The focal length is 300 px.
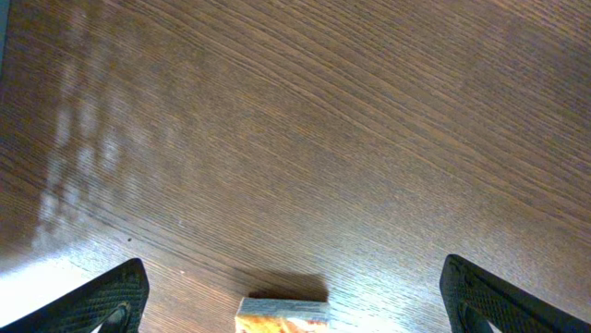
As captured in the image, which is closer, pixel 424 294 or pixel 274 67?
pixel 274 67

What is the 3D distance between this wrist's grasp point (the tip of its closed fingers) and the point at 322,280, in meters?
0.166

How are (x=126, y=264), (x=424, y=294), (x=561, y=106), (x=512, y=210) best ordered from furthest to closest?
(x=424, y=294), (x=512, y=210), (x=561, y=106), (x=126, y=264)

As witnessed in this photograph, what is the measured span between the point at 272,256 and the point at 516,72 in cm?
21.8

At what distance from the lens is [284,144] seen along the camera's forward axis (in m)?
0.220

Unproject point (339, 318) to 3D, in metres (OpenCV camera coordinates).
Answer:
(0.037, 0.130, 0.256)

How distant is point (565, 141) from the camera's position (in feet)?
0.667

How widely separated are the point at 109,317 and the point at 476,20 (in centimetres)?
23.7

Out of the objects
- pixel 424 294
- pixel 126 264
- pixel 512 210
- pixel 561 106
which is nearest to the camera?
pixel 126 264

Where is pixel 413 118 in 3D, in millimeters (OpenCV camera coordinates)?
(81, -33, 207)

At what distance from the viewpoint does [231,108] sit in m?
0.216

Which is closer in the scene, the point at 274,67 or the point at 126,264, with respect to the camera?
the point at 126,264

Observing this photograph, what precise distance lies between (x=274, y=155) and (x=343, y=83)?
0.070 metres

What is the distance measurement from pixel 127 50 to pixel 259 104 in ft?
0.330

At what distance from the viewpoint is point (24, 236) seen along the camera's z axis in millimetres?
261

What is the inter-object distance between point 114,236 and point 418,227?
0.250m

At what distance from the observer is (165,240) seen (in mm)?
250

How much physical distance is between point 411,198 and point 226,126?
0.146 m

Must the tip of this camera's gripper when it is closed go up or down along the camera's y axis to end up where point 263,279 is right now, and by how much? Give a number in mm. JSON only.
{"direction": "down", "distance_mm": 61}

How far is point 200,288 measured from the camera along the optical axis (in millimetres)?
260

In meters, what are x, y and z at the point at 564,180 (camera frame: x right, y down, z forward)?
(0.190, 0.010, 0.210)

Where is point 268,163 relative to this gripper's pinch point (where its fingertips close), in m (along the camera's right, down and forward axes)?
(-0.020, -0.037, 0.129)

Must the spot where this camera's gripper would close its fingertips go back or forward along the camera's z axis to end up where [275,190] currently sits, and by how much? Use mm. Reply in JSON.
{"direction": "forward", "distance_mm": 134}

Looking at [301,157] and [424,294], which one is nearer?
[301,157]

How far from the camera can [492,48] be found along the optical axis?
192 mm

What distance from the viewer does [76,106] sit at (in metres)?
0.225

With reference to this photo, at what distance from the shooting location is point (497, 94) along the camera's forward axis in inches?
7.82
